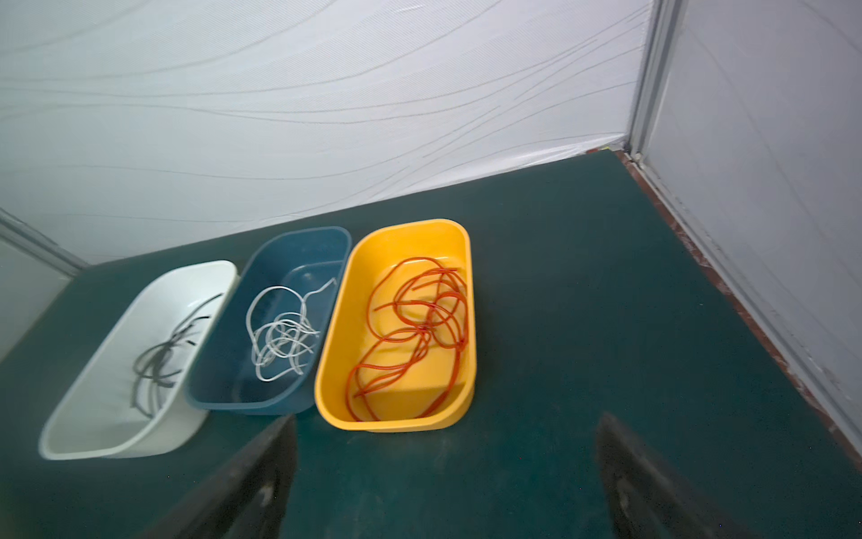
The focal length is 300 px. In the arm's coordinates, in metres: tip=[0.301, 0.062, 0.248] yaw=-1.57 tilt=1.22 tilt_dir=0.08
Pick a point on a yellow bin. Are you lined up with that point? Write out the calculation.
Yellow bin: at (435, 238)
Spot straight below the gripper: (502, 511)
Error right in the image ≈ -0.052 m
Error up in the image ≈ 0.290 m
Image right, in the arm's axes = (cos(yaw), sin(yaw)) = (cos(-1.57), sin(-1.57)) = (0.001, -1.000)
Image up, in the arm's axes = (-sin(yaw), cos(yaw)) = (1.000, 0.001)
Move = error right · image right + error up · image up = -0.052 · (0.001, -1.000) + 0.290 · (1.000, 0.001) = (0.290, 0.052) m
Target = tip + move = (0.301, 0.062) + (0.290, 0.052) = (0.591, 0.114) m
Length of the move = √(0.290² + 0.052²) = 0.295 m
Lined up (within 0.02 m)? 0.295 ≥ 0.02, so no
